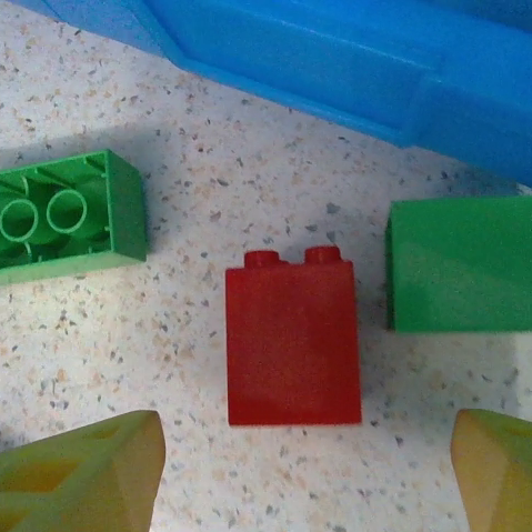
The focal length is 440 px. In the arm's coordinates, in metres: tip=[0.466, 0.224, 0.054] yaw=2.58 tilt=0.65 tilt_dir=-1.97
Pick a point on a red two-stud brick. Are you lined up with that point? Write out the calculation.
Red two-stud brick: pixel (293, 339)
Going straight down, the gripper lands at: (310, 426)
Gap right in the image ≈ -0.004 m
Gap up in the image ≈ 0.020 m
Image right, in the arm's axes = (cos(yaw), sin(yaw)) = (cos(2.58), sin(2.58)) = (-0.846, 0.533)
Image up, in the arm's axes = (-sin(yaw), cos(yaw)) = (-0.533, -0.846)
Move = gap right × image right + gap up × image up = -0.004 × (-0.846, 0.533) + 0.020 × (-0.533, -0.846) = (-0.007, -0.019) m
Target = tip + move = (0.466, 0.224) + (-0.007, -0.019) = (0.459, 0.205) m
Length of the move = √((-0.007)² + (-0.019)²) = 0.02025 m
Lined up (within 0.02 m)? 0.02025 ≥ 0.02, so no
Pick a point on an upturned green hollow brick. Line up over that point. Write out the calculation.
Upturned green hollow brick: pixel (44, 217)
Going straight down, the gripper lands at: (310, 426)
Gap right in the image ≈ -0.083 m
Gap up in the image ≈ 0.058 m
Image right, in the arm's axes = (cos(yaw), sin(yaw)) = (cos(2.58), sin(2.58)) = (-0.846, 0.533)
Image up, in the arm's axes = (-sin(yaw), cos(yaw)) = (-0.533, -0.846)
Move = gap right × image right + gap up × image up = -0.083 × (-0.846, 0.533) + 0.058 × (-0.533, -0.846) = (0.039, -0.093) m
Target = tip + move = (0.466, 0.224) + (0.039, -0.093) = (0.505, 0.131) m
Length of the move = √(0.039² + (-0.093)²) = 0.101 m
Lined up to begin with (within 0.02 m)? 0.101 ≥ 0.02, so no
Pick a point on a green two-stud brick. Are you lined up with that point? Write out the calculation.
Green two-stud brick: pixel (477, 266)
Going straight down, the gripper lands at: (310, 426)
Gap right in the image ≈ 0.039 m
Gap up in the image ≈ 0.036 m
Image right, in the arm's axes = (cos(yaw), sin(yaw)) = (cos(2.58), sin(2.58)) = (-0.846, 0.533)
Image up, in the arm's axes = (-sin(yaw), cos(yaw)) = (-0.533, -0.846)
Move = gap right × image right + gap up × image up = 0.039 × (-0.846, 0.533) + 0.036 × (-0.533, -0.846) = (-0.052, -0.010) m
Target = tip + move = (0.466, 0.224) + (-0.052, -0.010) = (0.414, 0.214) m
Length of the move = √((-0.052)² + (-0.010)²) = 0.053 m
Lined up (within 0.02 m)? 0.053 ≥ 0.02, so no
